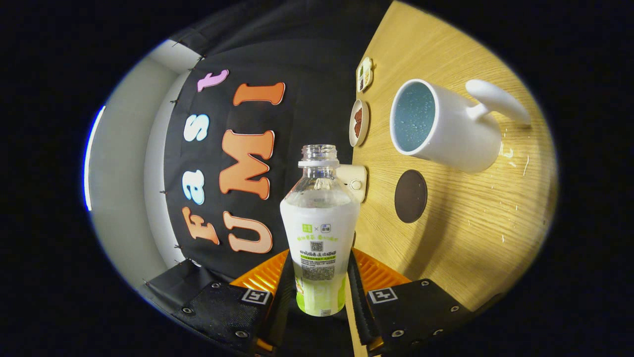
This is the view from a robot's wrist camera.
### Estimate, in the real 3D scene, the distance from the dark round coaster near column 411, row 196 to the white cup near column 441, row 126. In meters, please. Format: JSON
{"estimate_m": 0.170}

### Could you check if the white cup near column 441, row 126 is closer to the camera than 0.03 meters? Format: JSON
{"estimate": false}

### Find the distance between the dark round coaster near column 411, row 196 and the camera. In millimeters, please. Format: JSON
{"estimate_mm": 206}

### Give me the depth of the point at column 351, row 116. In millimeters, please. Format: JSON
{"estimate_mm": 642}

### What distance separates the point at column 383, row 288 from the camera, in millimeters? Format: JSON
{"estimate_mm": 69}

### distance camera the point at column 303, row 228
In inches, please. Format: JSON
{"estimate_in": 3.9}

